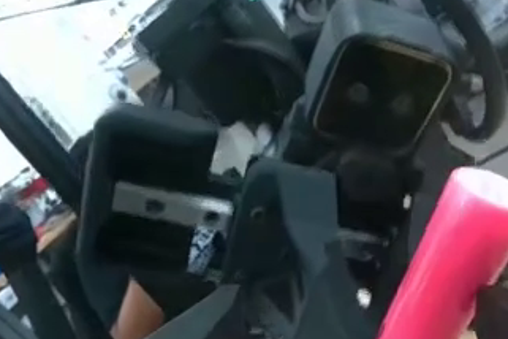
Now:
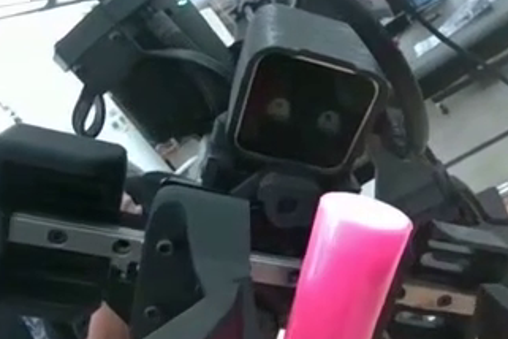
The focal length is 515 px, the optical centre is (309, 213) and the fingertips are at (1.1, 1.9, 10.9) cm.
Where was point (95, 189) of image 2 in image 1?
[190, 163]
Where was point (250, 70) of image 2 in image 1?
[336, 56]
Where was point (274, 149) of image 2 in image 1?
[348, 130]
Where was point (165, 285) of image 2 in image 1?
[253, 250]
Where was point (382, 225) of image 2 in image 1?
[507, 201]
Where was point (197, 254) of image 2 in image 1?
[291, 219]
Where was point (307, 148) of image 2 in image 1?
[379, 129]
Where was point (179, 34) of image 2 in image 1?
[250, 25]
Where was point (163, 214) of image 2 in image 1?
[258, 185]
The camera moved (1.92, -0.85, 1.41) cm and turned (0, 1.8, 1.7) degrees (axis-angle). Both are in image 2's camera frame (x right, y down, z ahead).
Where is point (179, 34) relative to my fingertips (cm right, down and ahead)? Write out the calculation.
Match in image 1: (250, 25)
Lens distortion: small
With the camera's turn undone = (250, 25) rotated by (0, -1.8, -1.7) degrees = (228, 26)
Disparity in x = 228 - 179 = 49 px
Pixels from centre = 228 - 309 = -81 px
Depth = (focal length × move right - pixels from centre × move ahead) / disparity = (515 × 1.92 - (-81) × 1.41) / 49 = (988.8 - (-114.21)) / 49 = 1103.01 / 49 = 22.5 cm
Right of the camera = (x - centre x) × depth / focal length = (179 - 309) × 22.5 / 515 = -5.7 cm
Down from the camera = (y - centre y) × depth / focal length = (34 - 213) × 22.5 / 515 = -7.8 cm
Offset = (right, down, depth) - fingertips = (-5.7, -7.8, 22.5) - (1.1, 1.9, 10.9) = (-6.8, -9.7, 11.6) cm
Between the fingers? no
